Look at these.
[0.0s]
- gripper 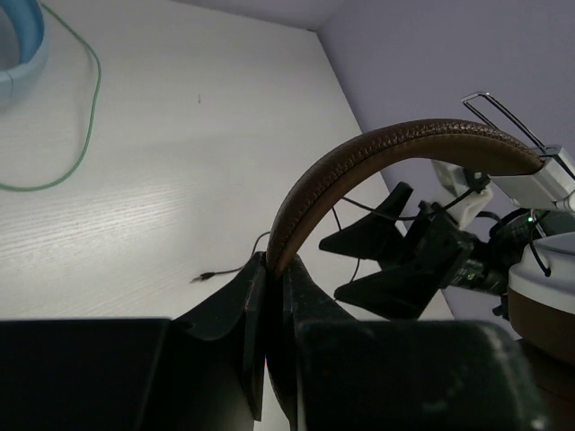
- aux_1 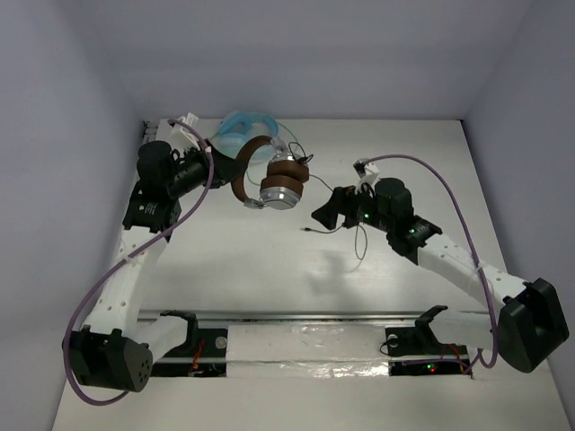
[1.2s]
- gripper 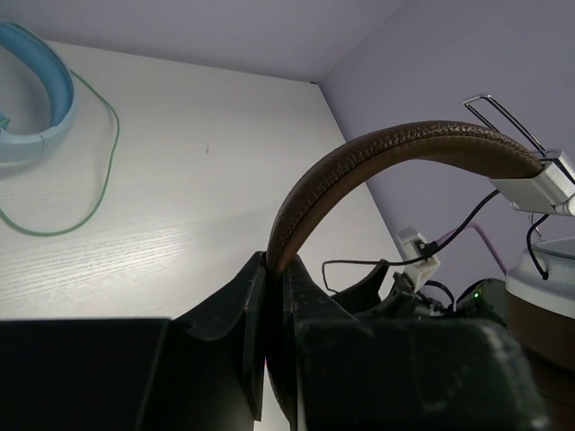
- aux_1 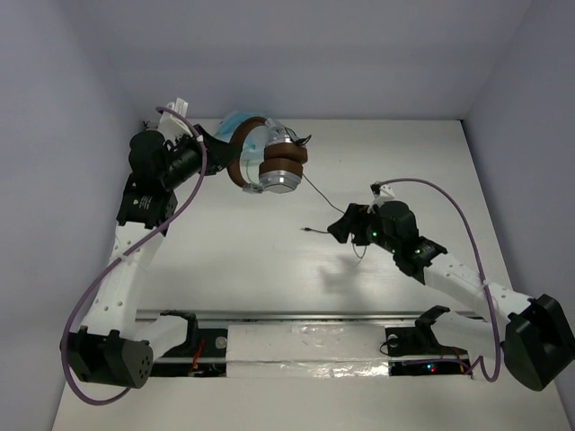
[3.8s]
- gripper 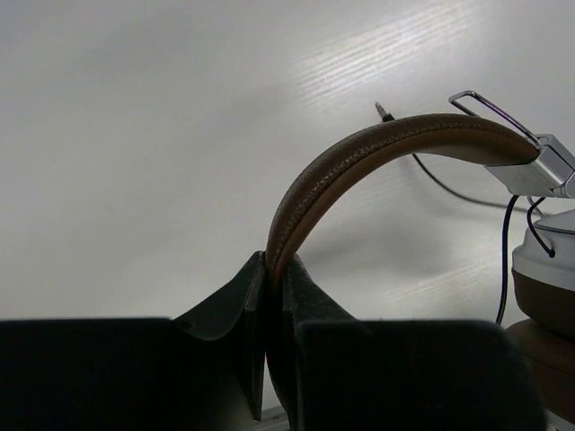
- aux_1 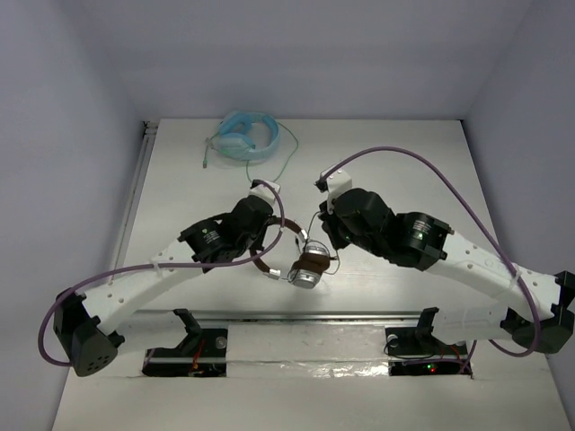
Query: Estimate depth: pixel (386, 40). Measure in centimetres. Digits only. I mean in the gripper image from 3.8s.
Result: 28.8
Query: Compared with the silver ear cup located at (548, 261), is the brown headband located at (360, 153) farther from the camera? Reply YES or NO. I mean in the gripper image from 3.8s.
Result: NO.
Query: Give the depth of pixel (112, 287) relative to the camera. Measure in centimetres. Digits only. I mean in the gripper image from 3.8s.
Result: 32.7
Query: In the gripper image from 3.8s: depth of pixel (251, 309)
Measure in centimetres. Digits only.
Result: 8.6
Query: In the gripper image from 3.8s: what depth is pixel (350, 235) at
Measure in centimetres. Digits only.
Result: 30.6
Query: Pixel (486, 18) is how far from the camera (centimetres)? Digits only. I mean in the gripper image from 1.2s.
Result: 70.0
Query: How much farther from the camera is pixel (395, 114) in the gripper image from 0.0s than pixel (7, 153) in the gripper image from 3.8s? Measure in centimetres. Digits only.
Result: 51.8
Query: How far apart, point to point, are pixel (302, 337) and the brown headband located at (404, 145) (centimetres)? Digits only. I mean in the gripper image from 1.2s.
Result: 10.5
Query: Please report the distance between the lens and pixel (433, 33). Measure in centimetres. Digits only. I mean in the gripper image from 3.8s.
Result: 28.5
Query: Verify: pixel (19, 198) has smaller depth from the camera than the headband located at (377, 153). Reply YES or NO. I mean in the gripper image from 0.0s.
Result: NO.
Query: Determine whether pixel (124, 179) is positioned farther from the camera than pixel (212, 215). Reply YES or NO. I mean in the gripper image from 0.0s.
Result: NO.
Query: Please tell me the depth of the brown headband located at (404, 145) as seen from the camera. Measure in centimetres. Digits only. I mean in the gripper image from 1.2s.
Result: 12.4
